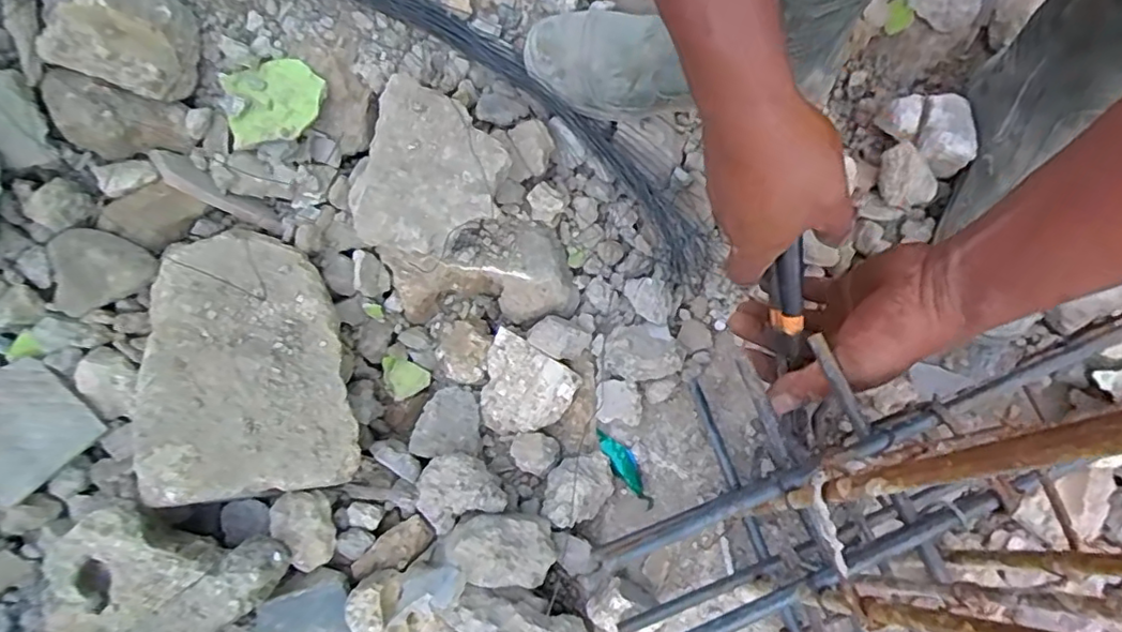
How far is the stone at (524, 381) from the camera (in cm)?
51.5
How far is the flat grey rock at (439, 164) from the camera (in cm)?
46.8
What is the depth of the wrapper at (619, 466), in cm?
49.8
